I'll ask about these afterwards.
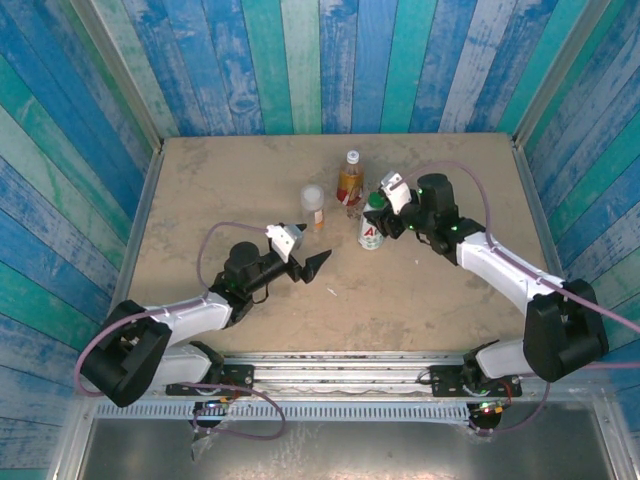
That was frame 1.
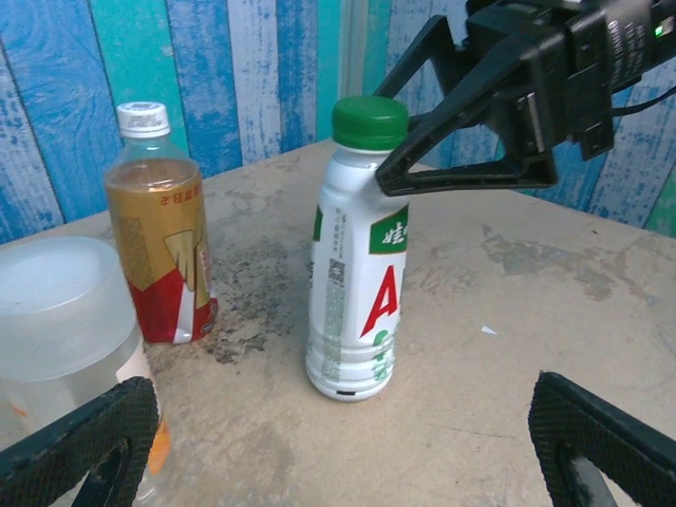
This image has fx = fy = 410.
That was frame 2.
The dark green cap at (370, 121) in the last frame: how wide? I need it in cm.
Approximately 3.9 centimetres
